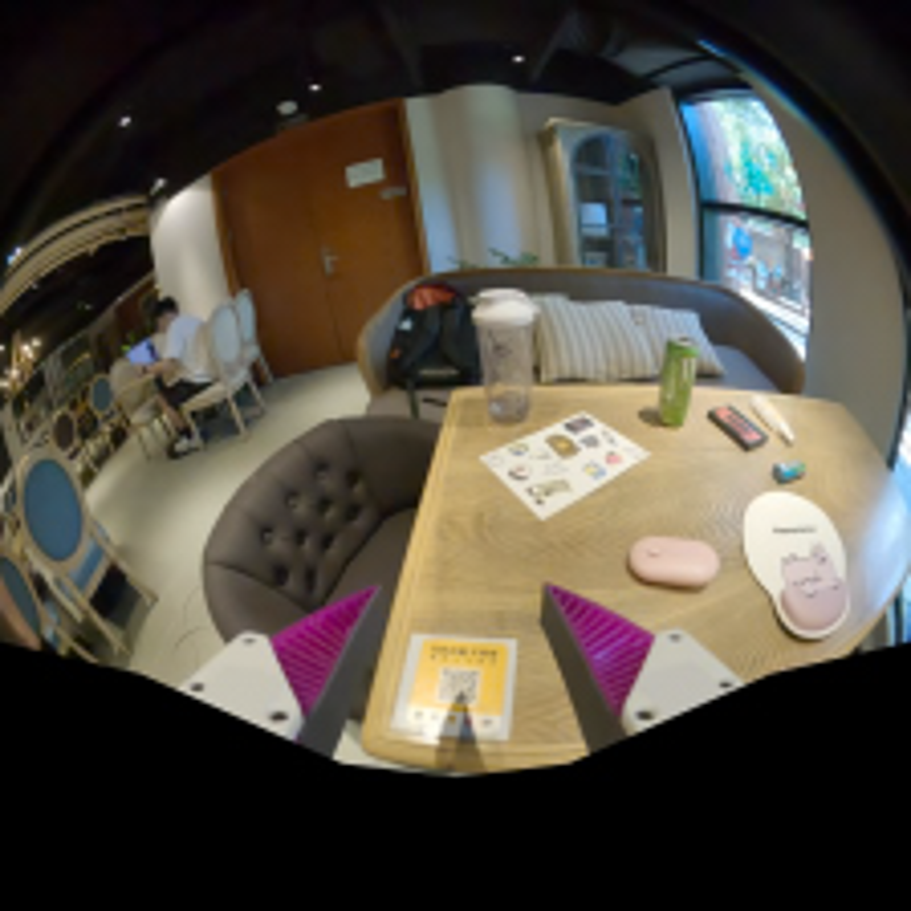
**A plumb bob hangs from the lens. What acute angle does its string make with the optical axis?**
53°.

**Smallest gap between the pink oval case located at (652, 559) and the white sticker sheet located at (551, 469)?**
10.5 centimeters.

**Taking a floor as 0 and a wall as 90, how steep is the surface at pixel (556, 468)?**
1°.

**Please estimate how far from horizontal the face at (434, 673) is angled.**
1°.

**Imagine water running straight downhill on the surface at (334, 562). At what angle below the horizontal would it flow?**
65°.

